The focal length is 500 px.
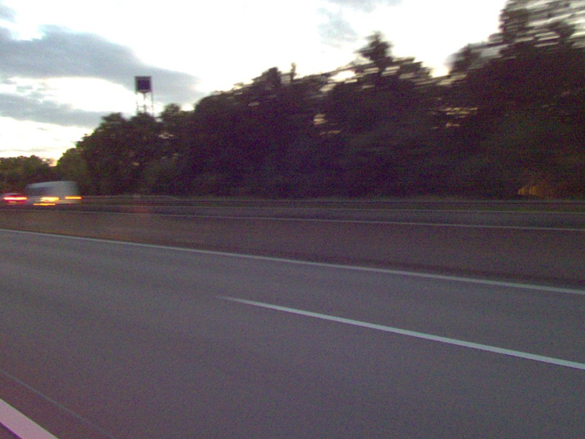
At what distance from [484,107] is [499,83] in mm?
2226

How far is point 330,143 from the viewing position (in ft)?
150

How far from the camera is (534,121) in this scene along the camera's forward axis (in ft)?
113

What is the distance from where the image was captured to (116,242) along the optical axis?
16310 millimetres

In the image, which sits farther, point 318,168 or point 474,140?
point 318,168

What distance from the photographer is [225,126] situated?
168 ft

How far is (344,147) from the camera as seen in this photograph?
43.7 m

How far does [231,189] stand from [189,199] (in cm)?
450

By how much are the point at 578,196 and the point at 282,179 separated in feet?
78.5

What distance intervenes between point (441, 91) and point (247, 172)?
2149 centimetres

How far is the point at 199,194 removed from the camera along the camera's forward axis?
56350mm

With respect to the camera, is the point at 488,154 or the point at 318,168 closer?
the point at 488,154

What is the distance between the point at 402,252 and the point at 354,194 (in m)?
31.0

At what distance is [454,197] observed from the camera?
35857 millimetres

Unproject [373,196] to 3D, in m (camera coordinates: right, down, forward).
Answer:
(6.16, -1.76, 38.19)

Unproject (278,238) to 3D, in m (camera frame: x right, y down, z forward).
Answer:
(-0.34, 0.45, 12.26)

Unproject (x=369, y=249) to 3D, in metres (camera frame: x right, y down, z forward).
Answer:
(1.59, 0.59, 10.54)

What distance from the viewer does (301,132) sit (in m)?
44.3

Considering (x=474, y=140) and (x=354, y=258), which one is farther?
(x=474, y=140)

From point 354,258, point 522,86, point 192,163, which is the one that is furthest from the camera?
point 192,163

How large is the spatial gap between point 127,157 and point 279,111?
81.4 feet

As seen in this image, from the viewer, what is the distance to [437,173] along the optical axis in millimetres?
36705

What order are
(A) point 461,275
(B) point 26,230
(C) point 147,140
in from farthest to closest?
(C) point 147,140 → (B) point 26,230 → (A) point 461,275
